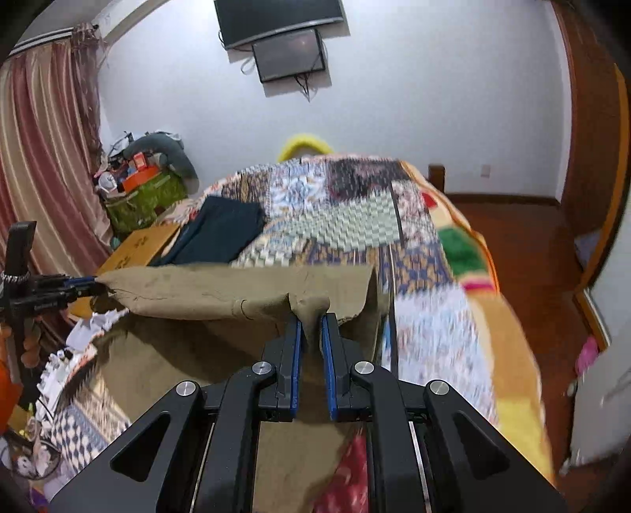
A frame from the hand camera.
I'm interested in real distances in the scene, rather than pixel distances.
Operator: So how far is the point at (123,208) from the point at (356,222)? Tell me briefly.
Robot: That's roughly 172.5 cm.
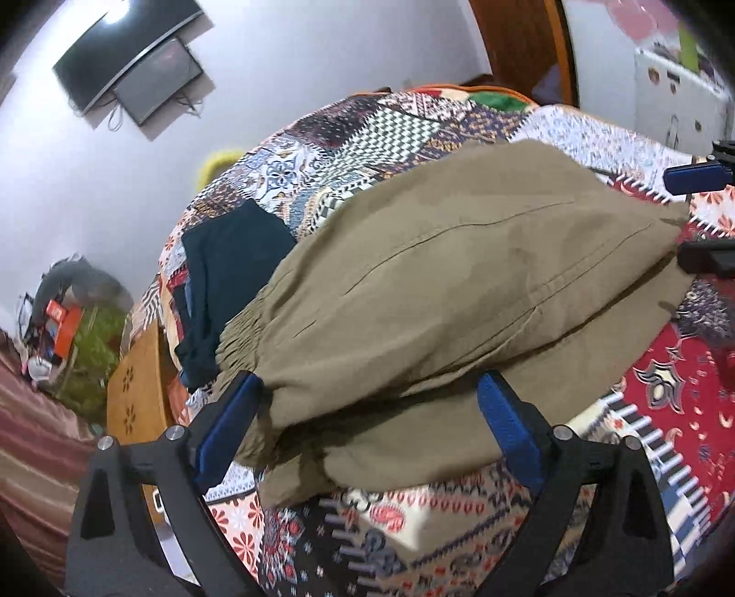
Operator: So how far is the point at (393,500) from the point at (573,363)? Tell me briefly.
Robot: That's roughly 10.2 cm.
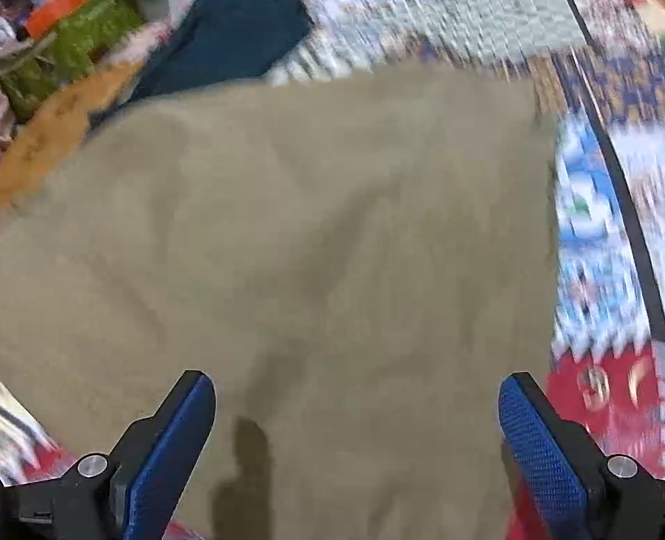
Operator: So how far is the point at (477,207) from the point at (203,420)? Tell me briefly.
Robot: That's roughly 16.4 cm.
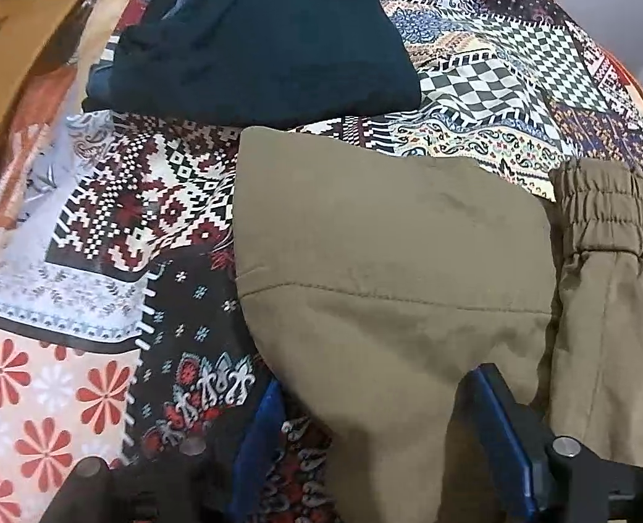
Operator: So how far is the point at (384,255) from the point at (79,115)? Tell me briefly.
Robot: That's roughly 27.8 cm.
